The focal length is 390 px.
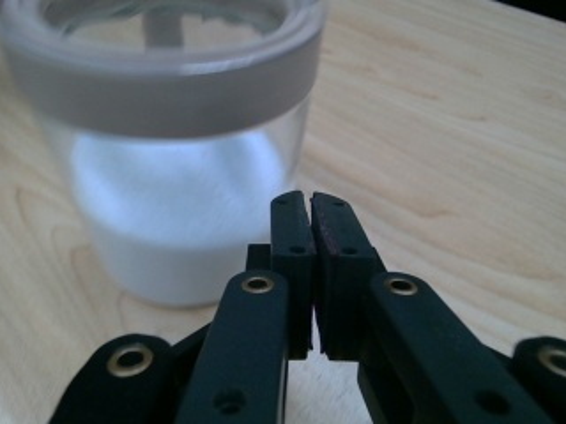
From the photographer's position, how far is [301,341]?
0.081 metres

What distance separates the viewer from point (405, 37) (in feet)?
1.041

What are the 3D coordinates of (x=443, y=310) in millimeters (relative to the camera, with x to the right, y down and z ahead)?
(27, 17, 66)

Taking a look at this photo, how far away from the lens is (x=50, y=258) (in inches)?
5.73

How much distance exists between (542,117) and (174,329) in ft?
0.859

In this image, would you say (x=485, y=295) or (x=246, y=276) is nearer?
(x=246, y=276)

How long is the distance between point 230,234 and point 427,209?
0.109 m

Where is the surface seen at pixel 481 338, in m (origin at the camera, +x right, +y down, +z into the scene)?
(0.073, 0.047, 0.143)

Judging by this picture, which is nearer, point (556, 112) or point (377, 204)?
point (377, 204)

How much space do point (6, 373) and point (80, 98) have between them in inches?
3.78

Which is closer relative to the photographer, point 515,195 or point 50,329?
point 50,329

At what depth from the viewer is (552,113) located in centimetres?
25.9

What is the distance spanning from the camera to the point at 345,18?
0.334m

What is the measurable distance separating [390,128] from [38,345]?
201mm

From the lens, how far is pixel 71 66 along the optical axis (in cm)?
7.1

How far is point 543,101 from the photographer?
0.269 meters

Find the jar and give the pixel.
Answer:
(174, 151)

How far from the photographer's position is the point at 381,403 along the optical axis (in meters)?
0.068
